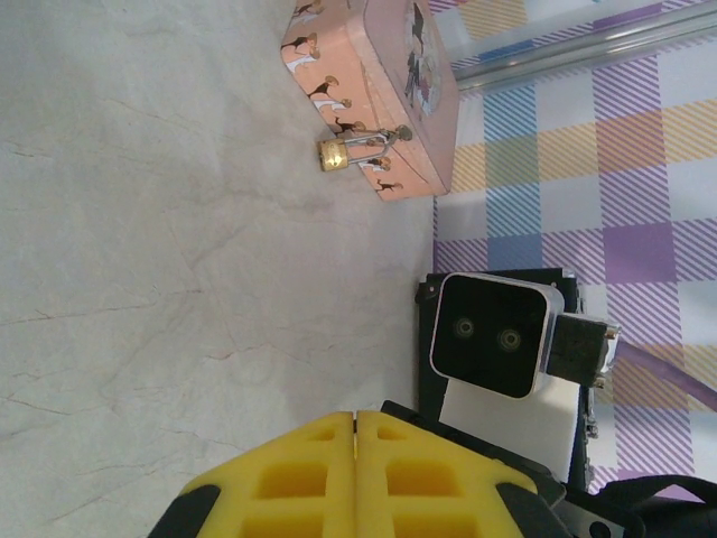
From where this photo was taken, how far away is pixel (x=195, y=393) (millimeters)? Return JSON. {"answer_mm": 292}
Does the gap between the lens and pixel (x=464, y=86) exceed 400 mm? Return JSON. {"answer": true}
How far from the camera would you say pixel (x=147, y=38) is (millimeters)? Return JSON. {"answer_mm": 274}
From where this photo was taken, how far away is pixel (x=21, y=451) (millimeters)? Return JSON. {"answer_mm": 204}
Find the distance between pixel (x=147, y=154) and the camera. In millimeters, please. Return JSON. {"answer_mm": 270}
Depth to pixel (x=631, y=473), please. In millimeters, please. Return JSON. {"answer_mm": 597}
If I'm looking through this camera, how far away is pixel (x=466, y=226) (millimeters)? Return JSON. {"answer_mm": 766}
